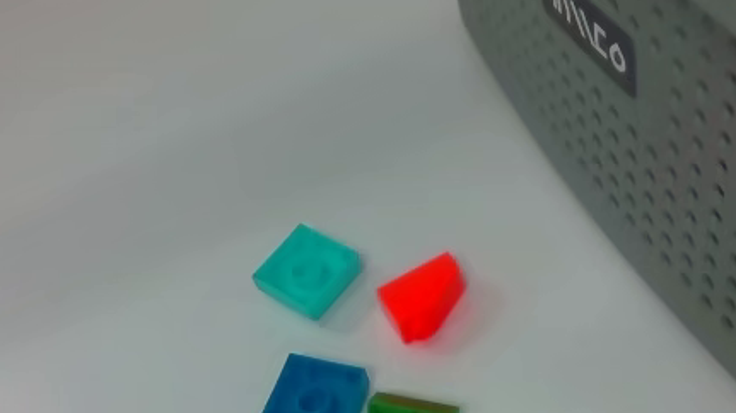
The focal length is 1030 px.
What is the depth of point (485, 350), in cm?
38.3
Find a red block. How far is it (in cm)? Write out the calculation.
Position in the image: (419, 299)
Opposite edges: (391, 320), (464, 279)
Size in pixels = √((464 - 391)² + (320 - 279)²) = 84 px
Actual size ≈ 3.3 cm
Distance = focal length · actual size / size in pixels = 1030 · 3.3 / 84 = 40.5 cm
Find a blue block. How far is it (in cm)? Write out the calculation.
Position in the image: (316, 398)
Opposite edges: (272, 391), (360, 412)
Size in pixels = √((360 - 272)² + (412 - 391)²) = 90 px
Actual size ≈ 3.4 cm
Distance = focal length · actual size / size in pixels = 1030 · 3.4 / 90 = 38.9 cm
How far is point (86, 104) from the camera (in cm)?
52.0
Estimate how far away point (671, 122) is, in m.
0.293
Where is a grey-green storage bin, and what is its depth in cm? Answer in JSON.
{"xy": [685, 81], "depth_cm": 27.4}
